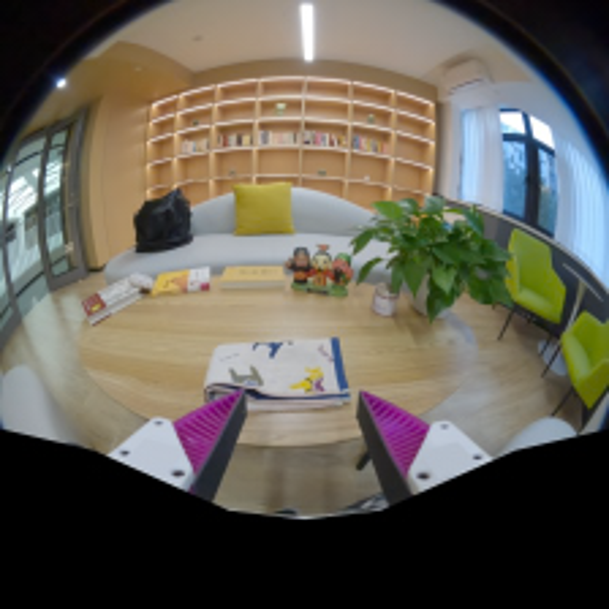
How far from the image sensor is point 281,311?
2.050 ft

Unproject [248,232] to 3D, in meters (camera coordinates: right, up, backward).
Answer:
(-0.372, 0.472, -1.499)

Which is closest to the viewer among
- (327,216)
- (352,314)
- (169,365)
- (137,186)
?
(169,365)

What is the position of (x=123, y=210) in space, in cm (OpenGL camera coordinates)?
(-221.1, 113.5, -207.5)

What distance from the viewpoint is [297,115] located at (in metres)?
2.208

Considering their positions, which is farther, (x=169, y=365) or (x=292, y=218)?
(x=292, y=218)

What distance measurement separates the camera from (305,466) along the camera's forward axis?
2.213ft

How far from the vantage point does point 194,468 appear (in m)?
0.067

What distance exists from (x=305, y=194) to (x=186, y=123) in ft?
7.479

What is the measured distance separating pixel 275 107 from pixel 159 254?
2.388m

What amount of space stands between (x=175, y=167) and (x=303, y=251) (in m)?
2.807

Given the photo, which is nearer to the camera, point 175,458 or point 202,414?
point 175,458

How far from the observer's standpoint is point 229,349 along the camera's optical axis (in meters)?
0.438

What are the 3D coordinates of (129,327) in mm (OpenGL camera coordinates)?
(-467, -64, -501)

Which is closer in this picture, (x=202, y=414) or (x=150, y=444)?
(x=150, y=444)

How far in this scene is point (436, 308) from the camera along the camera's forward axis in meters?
0.433

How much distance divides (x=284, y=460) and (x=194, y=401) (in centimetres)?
51.5

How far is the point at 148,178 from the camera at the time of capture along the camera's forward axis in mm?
2290

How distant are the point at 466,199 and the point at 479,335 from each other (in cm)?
209.0

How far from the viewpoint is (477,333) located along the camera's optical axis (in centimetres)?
139.7

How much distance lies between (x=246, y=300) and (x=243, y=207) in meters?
1.040

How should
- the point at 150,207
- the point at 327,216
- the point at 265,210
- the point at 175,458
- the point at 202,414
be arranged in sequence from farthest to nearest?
the point at 327,216 > the point at 265,210 > the point at 150,207 > the point at 202,414 > the point at 175,458

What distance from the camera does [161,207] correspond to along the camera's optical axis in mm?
1059
